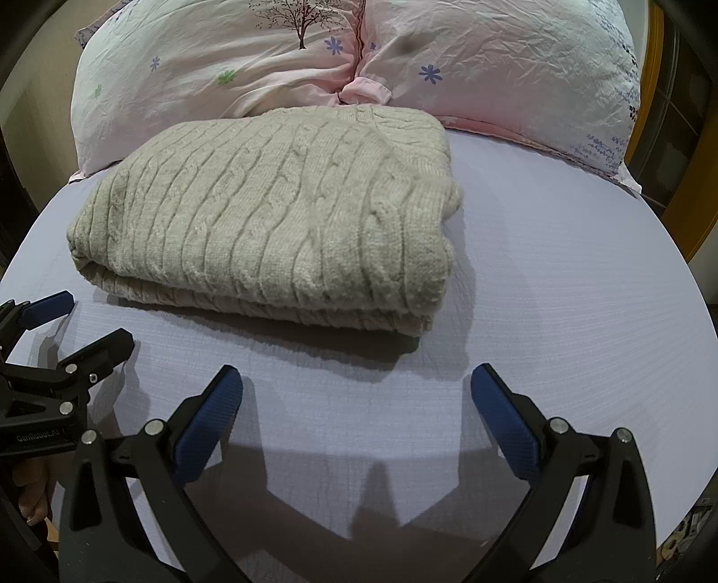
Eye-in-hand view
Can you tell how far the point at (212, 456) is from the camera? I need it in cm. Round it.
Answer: 9
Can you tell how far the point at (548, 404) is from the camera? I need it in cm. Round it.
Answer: 9
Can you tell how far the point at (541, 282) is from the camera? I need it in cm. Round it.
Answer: 13
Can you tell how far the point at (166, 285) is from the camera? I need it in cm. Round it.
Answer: 11
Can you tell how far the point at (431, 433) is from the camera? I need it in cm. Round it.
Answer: 10
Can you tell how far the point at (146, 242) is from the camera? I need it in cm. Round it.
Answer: 10
